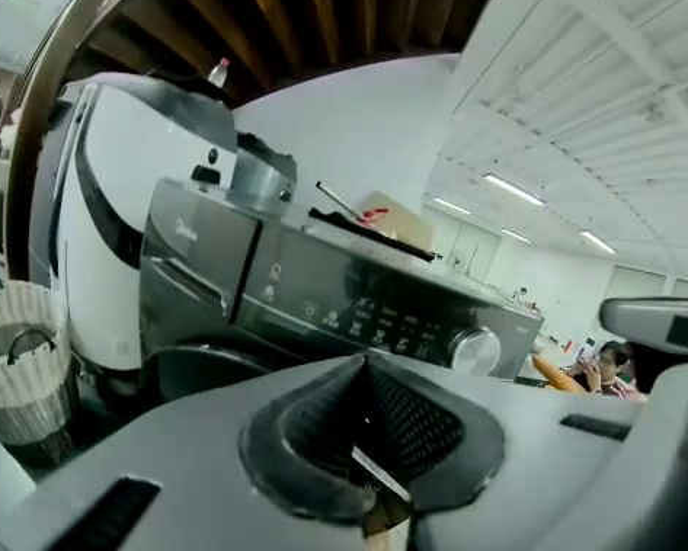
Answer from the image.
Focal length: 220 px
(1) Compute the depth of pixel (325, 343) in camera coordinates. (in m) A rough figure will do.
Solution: 0.25 m
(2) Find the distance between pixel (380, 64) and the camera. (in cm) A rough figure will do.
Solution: 123 cm
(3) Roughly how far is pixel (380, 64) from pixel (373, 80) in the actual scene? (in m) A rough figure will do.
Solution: 0.16 m
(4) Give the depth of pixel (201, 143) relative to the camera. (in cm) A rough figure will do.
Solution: 51 cm
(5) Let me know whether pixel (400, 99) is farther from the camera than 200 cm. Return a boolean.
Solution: False
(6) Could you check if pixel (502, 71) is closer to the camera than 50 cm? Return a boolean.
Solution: False
